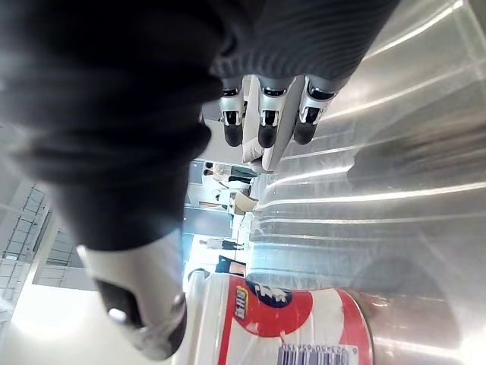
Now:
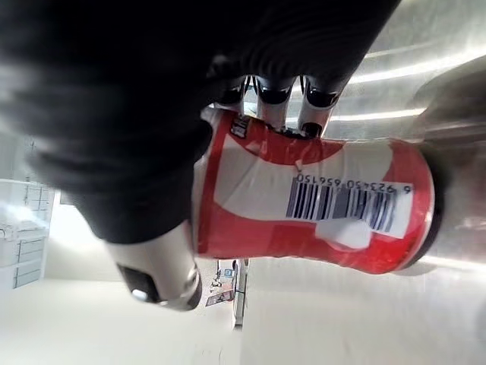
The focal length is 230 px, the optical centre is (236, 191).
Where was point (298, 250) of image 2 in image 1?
out of view
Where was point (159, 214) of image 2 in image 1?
on the gripper
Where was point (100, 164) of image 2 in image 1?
on the gripper
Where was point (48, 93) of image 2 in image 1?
on the gripper
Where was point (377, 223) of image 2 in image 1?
out of view
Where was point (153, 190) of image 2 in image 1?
on the gripper
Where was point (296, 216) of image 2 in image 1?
out of view
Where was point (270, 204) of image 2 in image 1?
out of view
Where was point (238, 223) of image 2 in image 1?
out of view
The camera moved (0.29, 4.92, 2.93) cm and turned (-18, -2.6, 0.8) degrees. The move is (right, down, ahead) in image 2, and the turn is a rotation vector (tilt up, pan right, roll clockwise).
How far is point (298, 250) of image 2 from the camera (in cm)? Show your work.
Same point in image 1: out of view, so can't triangulate
Depth by eye: about 9.7 cm
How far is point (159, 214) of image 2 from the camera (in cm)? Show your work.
Same point in image 1: it moves with the camera, so can't triangulate
Depth by eye: about 6.6 cm
